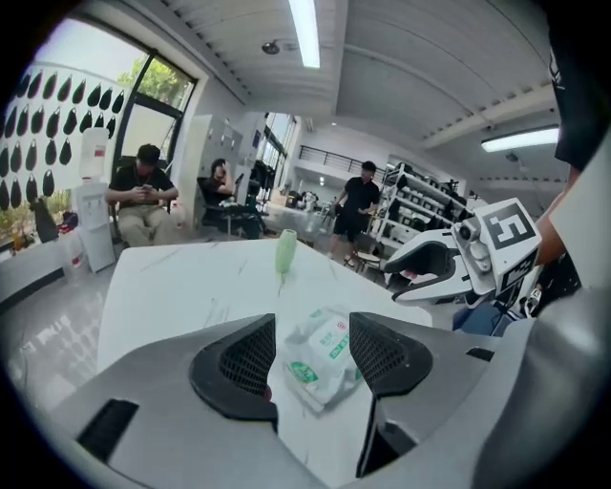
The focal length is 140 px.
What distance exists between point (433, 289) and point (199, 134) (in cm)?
265.7

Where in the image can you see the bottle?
[285, 251]

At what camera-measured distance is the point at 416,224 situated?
2362mm

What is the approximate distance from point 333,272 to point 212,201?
69.32 inches

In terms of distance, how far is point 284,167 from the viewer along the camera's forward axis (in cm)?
506.6

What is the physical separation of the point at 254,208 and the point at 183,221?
1218mm

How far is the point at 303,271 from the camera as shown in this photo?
471mm

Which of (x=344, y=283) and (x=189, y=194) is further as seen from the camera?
(x=189, y=194)

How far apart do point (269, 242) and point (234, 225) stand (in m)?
1.368

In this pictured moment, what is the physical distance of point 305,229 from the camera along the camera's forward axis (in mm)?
3336

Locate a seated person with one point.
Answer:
(141,194)

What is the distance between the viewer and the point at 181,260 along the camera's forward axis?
313 millimetres

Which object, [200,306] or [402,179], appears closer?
[200,306]

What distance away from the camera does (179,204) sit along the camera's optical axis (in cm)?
169.8

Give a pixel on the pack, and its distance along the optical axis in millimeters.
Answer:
(320, 357), 176 millimeters

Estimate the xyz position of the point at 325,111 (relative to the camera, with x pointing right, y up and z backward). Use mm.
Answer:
(288, 2565, -2203)

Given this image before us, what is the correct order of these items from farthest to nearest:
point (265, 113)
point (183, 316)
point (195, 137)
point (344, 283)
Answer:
point (265, 113), point (195, 137), point (344, 283), point (183, 316)

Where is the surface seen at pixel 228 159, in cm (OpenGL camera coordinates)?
(-139.5, 145.0, -207.1)

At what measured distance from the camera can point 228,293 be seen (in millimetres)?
279

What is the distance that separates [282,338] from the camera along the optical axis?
0.726 ft
